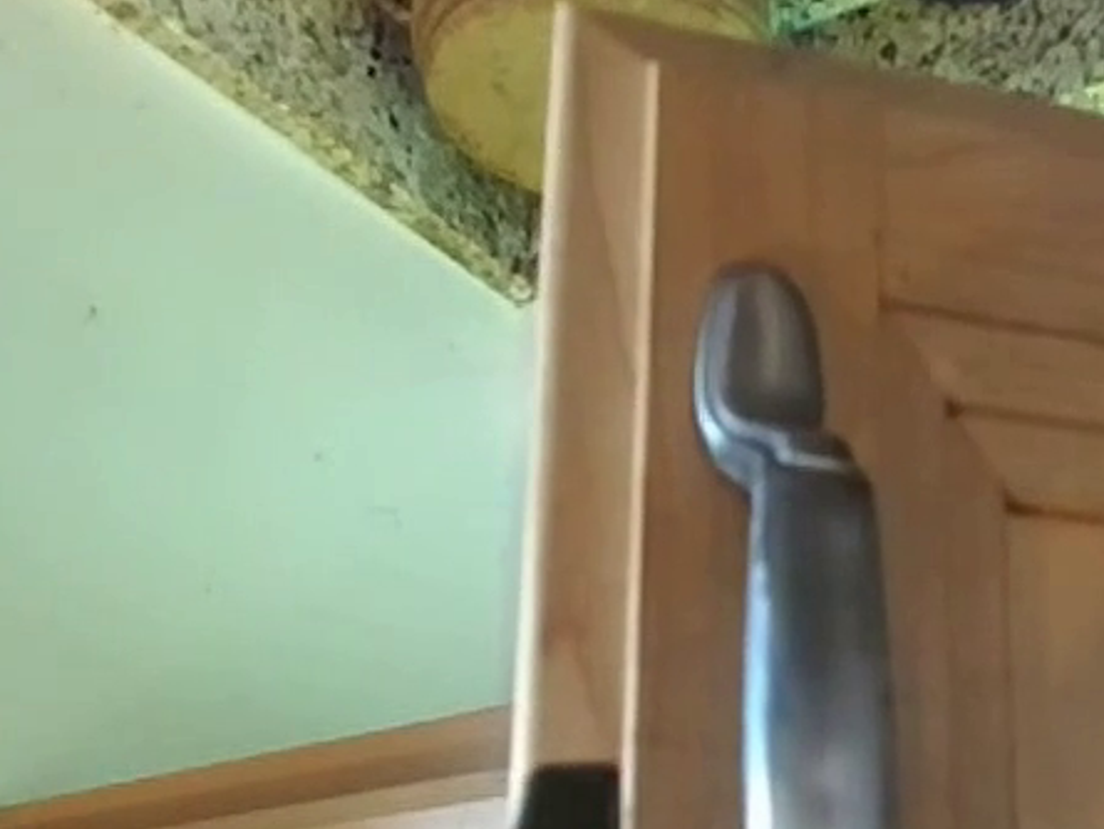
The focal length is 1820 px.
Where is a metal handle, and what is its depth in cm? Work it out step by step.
Location: (822, 644)
Edge pixels: (744, 706), (889, 692)
Span in pixels = sqrt((889 - 744)**2 + (706 - 692)**2) = 146 px
Actual span ~ 1.4 cm
Depth = focal length * actual span / span in pixels = 1820 * 1.4 / 146 = 17.5 cm
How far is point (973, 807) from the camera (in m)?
0.206
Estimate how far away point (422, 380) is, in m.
1.024
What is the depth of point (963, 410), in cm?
22.3
